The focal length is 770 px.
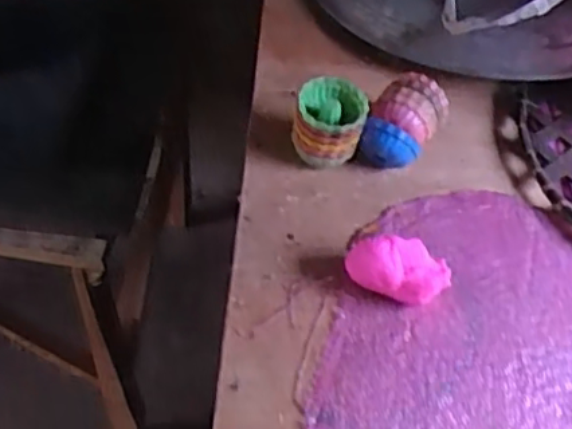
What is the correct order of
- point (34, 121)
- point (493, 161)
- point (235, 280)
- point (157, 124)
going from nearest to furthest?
point (235, 280) → point (493, 161) → point (34, 121) → point (157, 124)

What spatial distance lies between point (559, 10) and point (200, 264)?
112.6cm

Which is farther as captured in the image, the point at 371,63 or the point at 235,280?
the point at 371,63

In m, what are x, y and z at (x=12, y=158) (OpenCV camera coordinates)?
(-0.371, -0.076, 1.030)

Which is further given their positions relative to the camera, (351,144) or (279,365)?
(351,144)

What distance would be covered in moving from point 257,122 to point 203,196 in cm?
107.7

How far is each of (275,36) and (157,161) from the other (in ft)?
3.084

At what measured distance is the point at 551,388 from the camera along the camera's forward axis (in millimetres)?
613

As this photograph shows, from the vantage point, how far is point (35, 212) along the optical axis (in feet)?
3.484

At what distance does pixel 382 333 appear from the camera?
632 millimetres

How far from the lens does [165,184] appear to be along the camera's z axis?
1.792 metres

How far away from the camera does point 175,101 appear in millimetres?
1578

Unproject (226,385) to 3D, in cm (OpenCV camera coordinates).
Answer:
(-4.6, 13.2, 59.5)

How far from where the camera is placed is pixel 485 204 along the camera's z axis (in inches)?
28.58

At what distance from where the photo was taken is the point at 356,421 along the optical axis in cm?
58.6

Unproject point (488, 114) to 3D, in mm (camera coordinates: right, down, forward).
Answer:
(210, -104, 804)

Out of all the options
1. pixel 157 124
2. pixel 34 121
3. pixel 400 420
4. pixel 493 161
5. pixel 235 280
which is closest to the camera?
pixel 400 420

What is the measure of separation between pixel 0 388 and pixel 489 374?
1210 mm

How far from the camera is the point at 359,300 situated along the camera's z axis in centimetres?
65.0

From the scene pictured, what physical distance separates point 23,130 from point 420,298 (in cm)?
62.2

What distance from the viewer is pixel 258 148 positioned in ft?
2.418

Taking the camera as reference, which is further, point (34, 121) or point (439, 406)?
point (34, 121)

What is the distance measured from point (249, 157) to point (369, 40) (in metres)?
0.209
